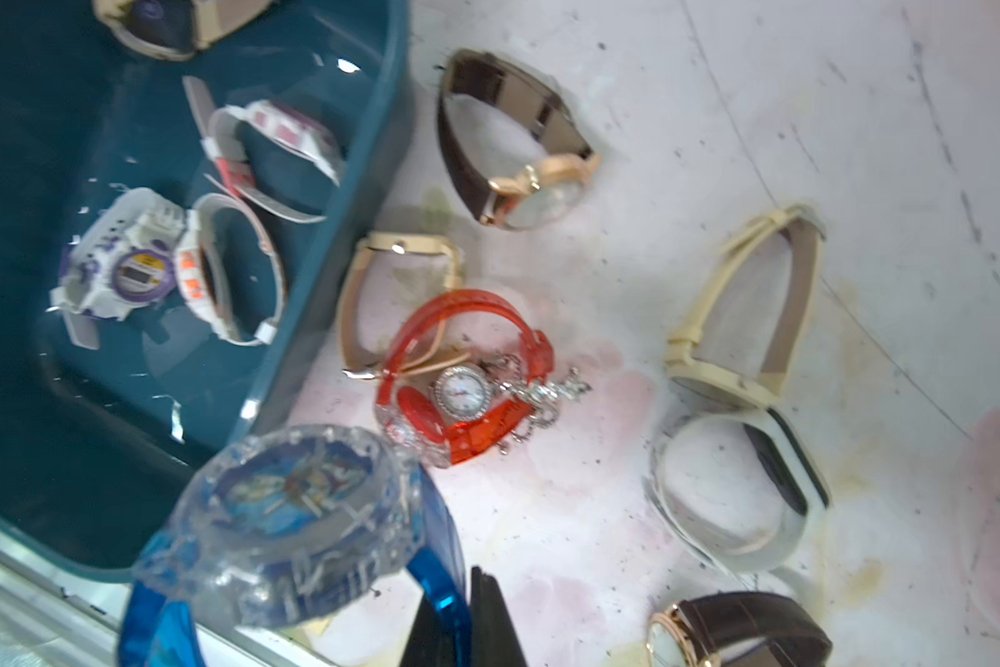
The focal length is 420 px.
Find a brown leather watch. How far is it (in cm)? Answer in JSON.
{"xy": [520, 202], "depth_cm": 15.6}
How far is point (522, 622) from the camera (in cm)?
20.8
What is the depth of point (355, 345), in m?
0.204
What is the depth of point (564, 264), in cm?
19.0
